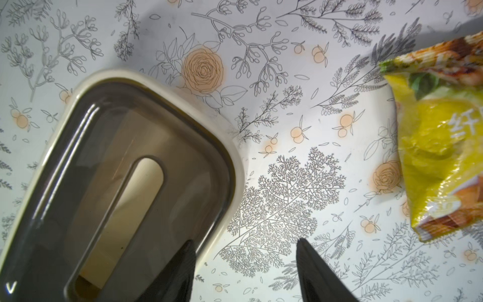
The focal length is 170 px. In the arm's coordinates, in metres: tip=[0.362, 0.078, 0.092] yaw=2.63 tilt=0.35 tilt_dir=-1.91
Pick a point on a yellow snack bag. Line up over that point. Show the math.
Yellow snack bag: at (442, 147)
Where the gripper would land: (249, 194)
Offset right in the image: about 0.141 m
Offset up in the image: about 0.051 m
Image right, in the arm's axes = (cos(yaw), sin(yaw)) = (cos(2.63), sin(2.63)) = (-0.872, 0.490)
Image up, in the arm's axes = (-sin(yaw), cos(yaw)) = (-0.490, -0.872)
Move = offset right * image right + offset up * image up = 0.141 * (-0.872, 0.490) + 0.051 * (-0.490, -0.872) = (-0.148, 0.025) m
New position = tip + move = (0.362, 0.078) + (-0.148, 0.025) = (0.214, 0.103) m
Distance to move = sqrt((-0.148)^2 + 0.025^2) = 0.150 m
Already lined up (within 0.02 m)? 0.150 >= 0.02, so no
